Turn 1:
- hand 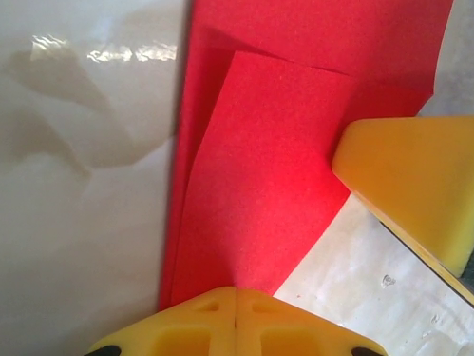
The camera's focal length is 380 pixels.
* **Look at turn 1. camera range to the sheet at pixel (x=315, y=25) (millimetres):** 85
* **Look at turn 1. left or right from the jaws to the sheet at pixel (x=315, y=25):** right
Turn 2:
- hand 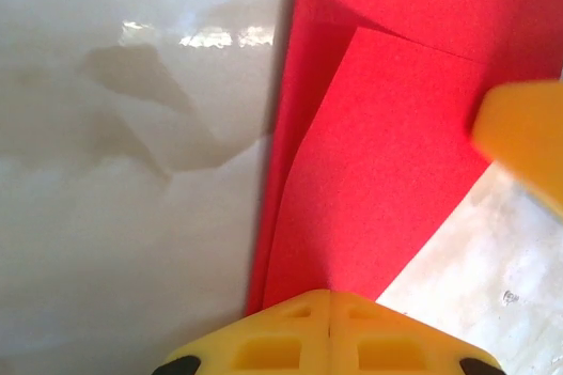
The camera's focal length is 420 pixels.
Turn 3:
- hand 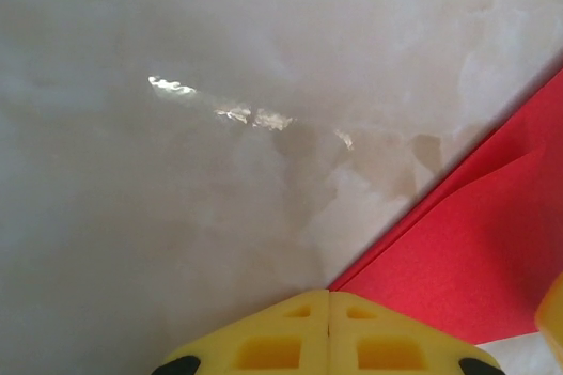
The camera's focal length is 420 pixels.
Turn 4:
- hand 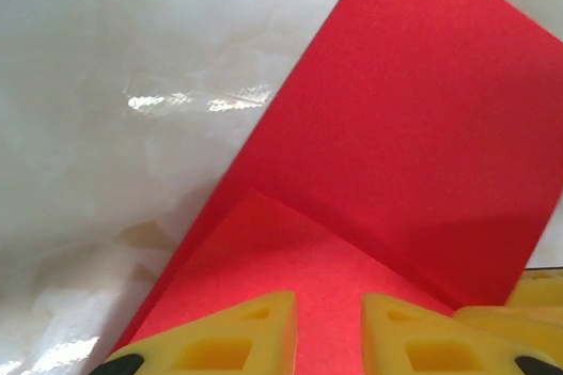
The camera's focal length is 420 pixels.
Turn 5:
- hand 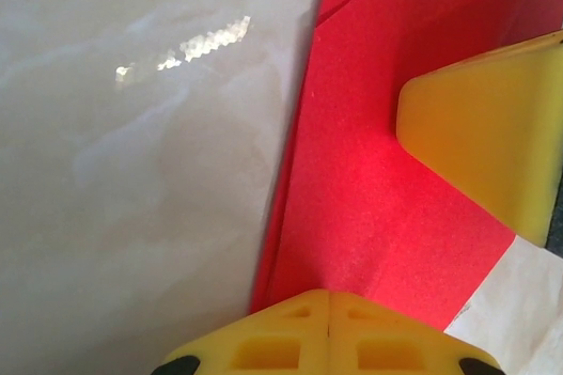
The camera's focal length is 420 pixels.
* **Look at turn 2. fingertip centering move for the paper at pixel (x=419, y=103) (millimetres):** right 20, then up 42
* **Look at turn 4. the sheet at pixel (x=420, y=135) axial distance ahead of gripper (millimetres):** 72
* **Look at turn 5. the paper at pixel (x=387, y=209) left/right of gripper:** right
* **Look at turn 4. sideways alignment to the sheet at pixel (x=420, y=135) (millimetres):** right 33
